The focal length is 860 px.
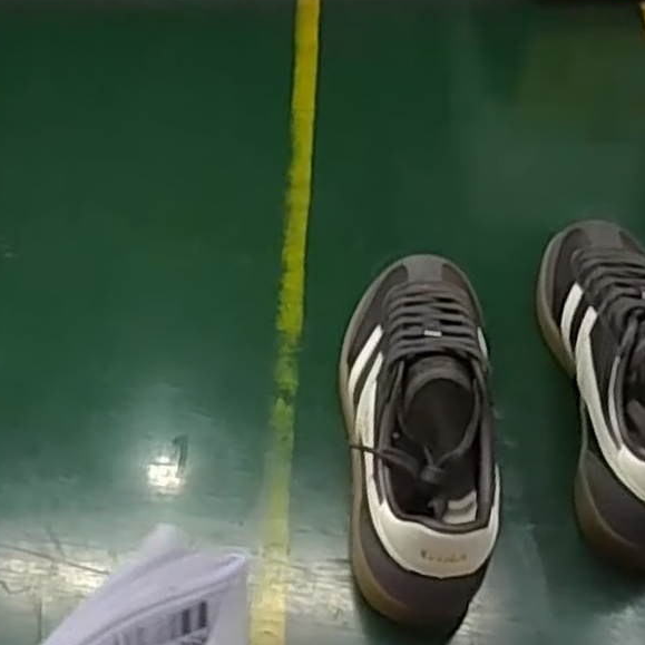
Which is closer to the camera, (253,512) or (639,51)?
(253,512)

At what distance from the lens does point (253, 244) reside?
0.677m

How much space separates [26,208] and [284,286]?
0.220m

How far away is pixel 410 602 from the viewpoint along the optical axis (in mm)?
485

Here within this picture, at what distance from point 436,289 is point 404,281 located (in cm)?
2.7

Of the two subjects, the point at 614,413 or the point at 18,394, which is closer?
the point at 614,413

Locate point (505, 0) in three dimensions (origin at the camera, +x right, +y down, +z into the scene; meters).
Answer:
(0.185, -0.328, 0.918)

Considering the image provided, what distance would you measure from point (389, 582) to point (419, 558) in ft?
0.187

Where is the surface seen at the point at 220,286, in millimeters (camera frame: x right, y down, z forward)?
(-79, -26, 650)

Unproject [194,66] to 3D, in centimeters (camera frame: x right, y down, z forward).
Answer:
(-12.1, -23.7, 81.0)

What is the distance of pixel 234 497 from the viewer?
0.539m

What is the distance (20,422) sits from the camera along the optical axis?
0.562 m

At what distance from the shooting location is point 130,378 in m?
0.594

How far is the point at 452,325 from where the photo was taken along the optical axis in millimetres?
526

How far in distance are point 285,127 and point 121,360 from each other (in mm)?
279

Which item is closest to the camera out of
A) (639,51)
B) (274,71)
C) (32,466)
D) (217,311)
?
(32,466)

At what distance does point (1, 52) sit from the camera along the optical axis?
82.5 cm

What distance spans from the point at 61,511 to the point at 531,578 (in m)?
0.585

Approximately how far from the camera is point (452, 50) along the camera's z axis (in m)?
0.924

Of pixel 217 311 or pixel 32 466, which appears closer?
pixel 32 466

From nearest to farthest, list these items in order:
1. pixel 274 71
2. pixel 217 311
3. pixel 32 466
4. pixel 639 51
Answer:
pixel 32 466
pixel 217 311
pixel 274 71
pixel 639 51

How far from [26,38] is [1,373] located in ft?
1.333

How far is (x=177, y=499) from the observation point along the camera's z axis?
536 millimetres
